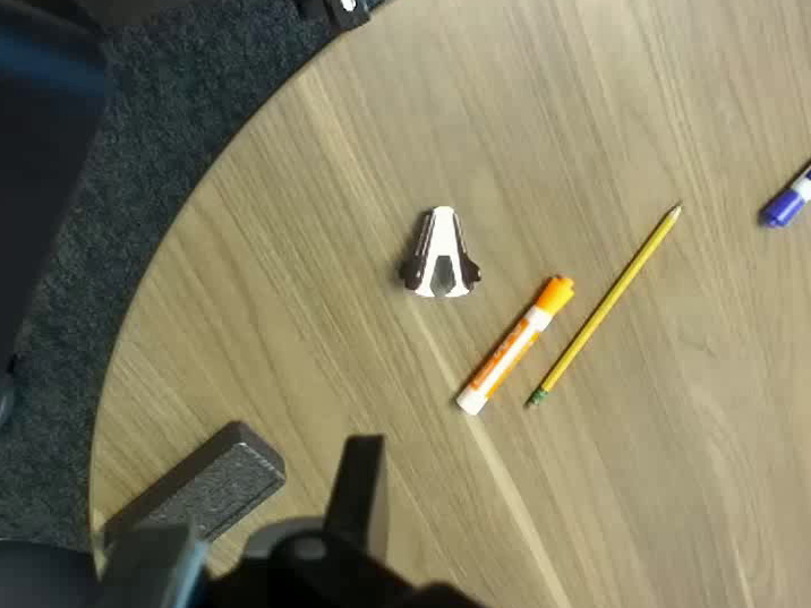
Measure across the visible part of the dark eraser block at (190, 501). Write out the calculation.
Real span ≈ 5.8 cm
Endpoints: (167, 472), (219, 536)
Apparent span = √((219 - 167)² + (536 - 472)²) = 82 px
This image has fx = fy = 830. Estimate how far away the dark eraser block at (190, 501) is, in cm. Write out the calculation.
Distance from the camera = focal length · real span / apparent span = 830 · 5.8 / 82 = 58.7 cm
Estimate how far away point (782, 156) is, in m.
0.588
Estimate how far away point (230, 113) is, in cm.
117.9
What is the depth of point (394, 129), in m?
0.505
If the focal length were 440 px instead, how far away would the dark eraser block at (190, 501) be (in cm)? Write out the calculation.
Distance from the camera = focal length · real span / apparent span = 440 · 5.8 / 82 = 31.1 cm
